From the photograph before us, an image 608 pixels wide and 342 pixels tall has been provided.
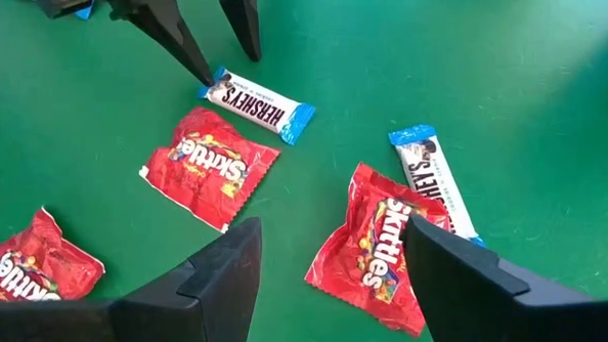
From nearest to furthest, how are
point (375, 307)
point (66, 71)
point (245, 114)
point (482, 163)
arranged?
point (375, 307) → point (482, 163) → point (245, 114) → point (66, 71)

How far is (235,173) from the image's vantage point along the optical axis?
0.759 feet

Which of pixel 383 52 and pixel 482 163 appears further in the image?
pixel 383 52

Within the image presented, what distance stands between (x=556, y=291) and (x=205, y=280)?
66 mm

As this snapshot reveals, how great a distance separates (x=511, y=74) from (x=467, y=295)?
24.4 centimetres

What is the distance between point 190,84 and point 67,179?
118 millimetres

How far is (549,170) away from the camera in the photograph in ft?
0.726

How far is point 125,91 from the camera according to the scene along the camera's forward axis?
0.907 ft

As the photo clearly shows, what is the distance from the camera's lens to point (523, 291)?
0.060 meters

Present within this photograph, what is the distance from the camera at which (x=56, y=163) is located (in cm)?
25.4

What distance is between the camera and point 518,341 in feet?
0.185

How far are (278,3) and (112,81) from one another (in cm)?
16.2

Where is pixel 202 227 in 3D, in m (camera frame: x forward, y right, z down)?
(0.224, -0.069, 0.038)

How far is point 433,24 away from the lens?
28.0 centimetres

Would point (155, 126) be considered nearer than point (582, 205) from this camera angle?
No

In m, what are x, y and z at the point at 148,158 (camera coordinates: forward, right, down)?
(0.248, -0.116, -0.010)

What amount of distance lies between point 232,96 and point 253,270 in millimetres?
195

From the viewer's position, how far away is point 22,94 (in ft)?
0.933

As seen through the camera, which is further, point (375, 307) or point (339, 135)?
point (339, 135)

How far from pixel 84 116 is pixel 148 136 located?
0.063 metres

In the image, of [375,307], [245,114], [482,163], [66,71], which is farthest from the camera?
[66,71]

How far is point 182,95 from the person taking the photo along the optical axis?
0.270 m

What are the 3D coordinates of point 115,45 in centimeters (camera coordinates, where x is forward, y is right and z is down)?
(29.9, -17.1, -11.4)
